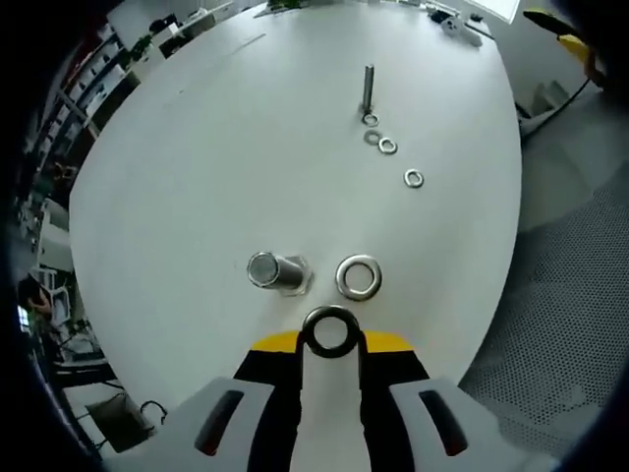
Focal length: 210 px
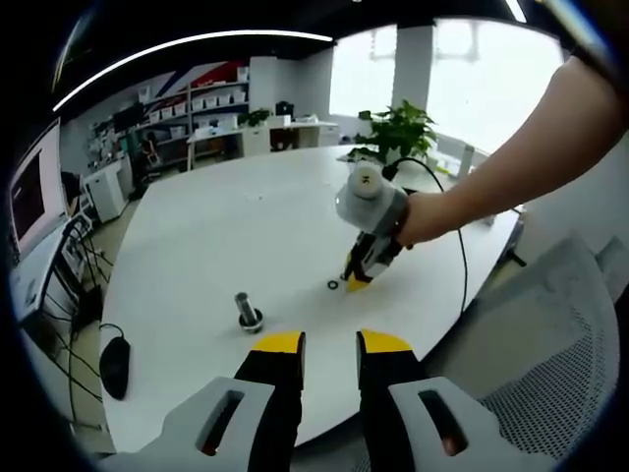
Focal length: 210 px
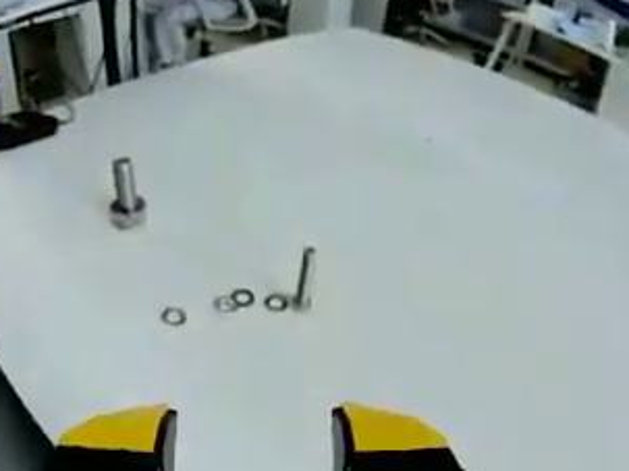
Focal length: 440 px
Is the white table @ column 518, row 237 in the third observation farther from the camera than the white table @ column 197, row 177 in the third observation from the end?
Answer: Yes.
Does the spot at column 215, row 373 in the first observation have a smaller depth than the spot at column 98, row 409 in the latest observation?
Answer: Yes.
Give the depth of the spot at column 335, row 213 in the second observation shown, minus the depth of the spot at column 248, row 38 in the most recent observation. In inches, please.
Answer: -107.9 in.
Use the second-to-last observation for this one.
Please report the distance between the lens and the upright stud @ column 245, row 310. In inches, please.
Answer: About 9.7 in.
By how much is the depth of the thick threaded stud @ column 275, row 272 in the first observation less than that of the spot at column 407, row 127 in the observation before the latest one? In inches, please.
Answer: 28.1 in.
